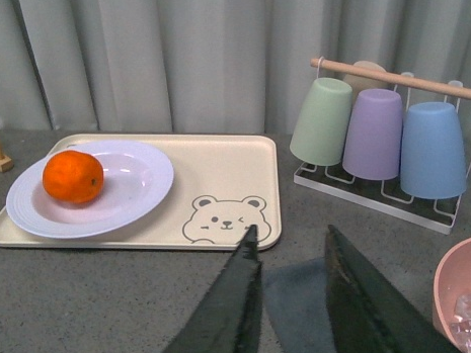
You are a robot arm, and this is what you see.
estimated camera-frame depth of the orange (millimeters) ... 541
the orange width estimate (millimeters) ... 78
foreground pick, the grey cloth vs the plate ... grey cloth
